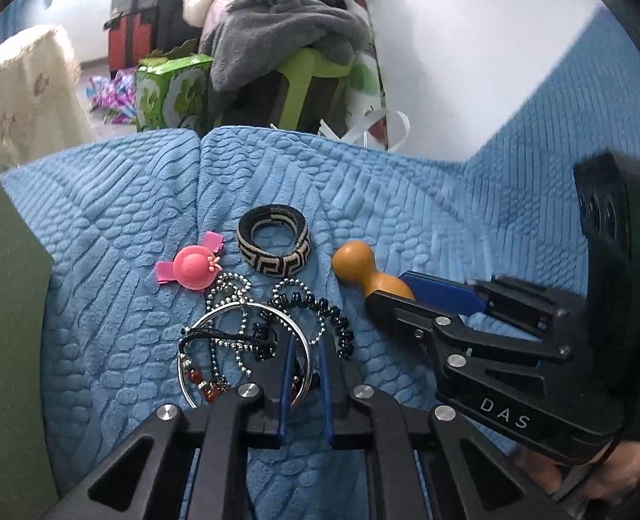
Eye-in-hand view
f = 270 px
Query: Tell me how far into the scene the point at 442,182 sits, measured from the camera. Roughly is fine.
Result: 13 inches
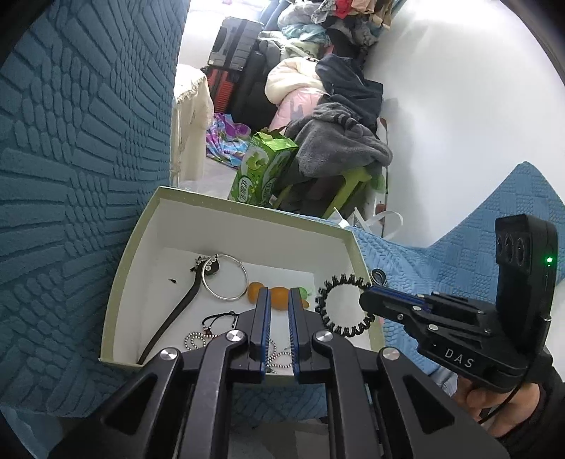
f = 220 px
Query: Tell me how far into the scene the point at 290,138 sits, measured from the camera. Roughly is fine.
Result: 35 inches
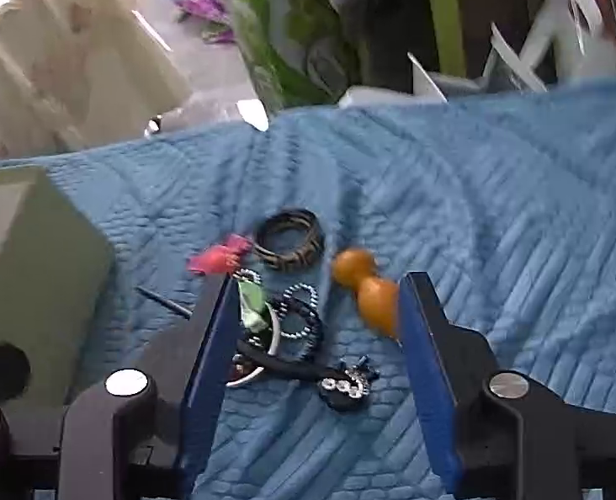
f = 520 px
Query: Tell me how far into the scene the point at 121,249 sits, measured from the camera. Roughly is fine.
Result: 16 inches
